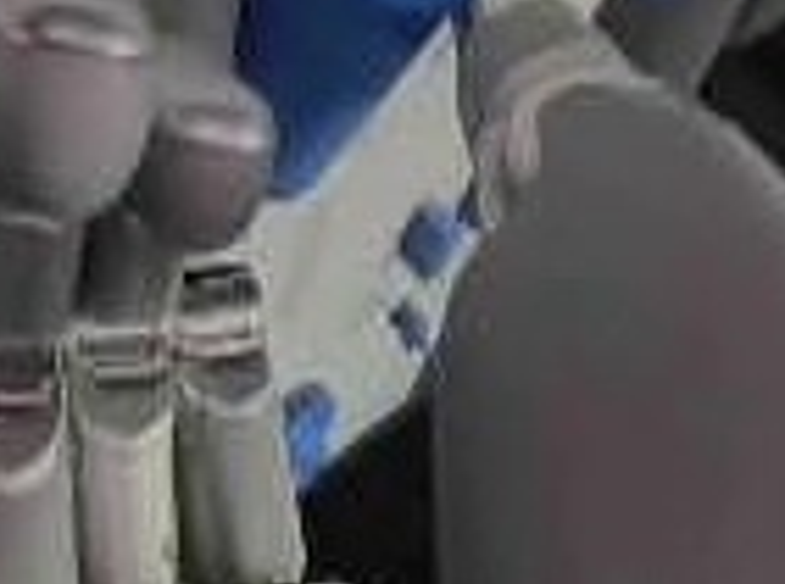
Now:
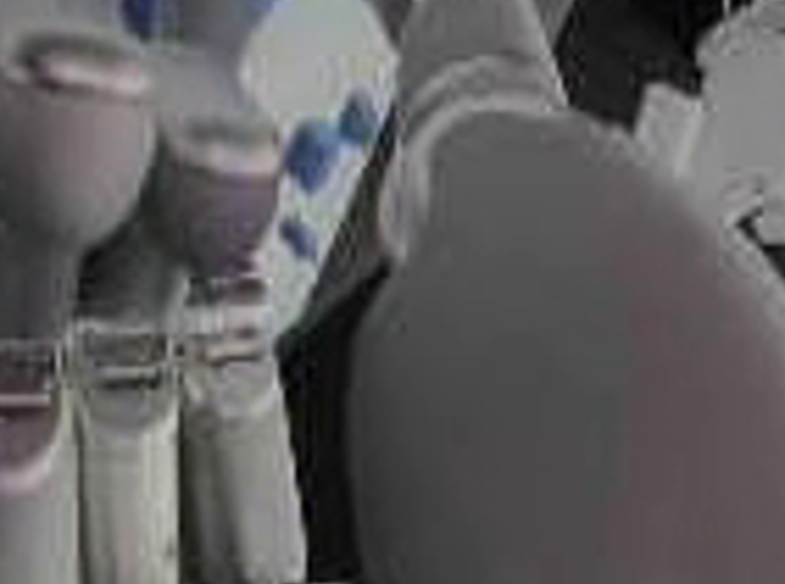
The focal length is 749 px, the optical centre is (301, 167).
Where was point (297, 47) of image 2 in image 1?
[422, 120]
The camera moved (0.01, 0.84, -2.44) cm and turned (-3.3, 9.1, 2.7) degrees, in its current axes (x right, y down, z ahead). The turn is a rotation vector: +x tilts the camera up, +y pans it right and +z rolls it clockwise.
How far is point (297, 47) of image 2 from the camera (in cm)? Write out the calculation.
Match in image 1: (422, 120)
Lens distortion: too large to triangulate
Estimated depth ≈ 27.9 cm
